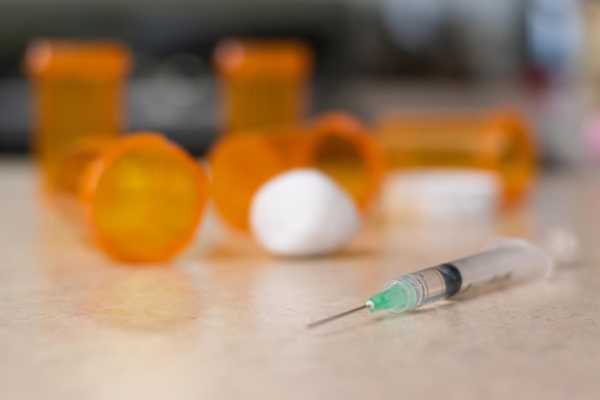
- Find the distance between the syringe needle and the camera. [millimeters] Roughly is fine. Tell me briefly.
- It's roughly 335 mm from the lens.
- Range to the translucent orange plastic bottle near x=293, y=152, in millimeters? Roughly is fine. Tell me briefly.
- Estimated at 474 mm.
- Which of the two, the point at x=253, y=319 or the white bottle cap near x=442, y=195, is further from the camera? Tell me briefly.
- The white bottle cap near x=442, y=195 is further away.
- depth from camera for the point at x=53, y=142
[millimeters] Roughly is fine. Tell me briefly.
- About 538 mm from the camera.
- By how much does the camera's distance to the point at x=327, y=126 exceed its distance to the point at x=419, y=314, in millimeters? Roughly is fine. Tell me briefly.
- I'd say 134 mm.
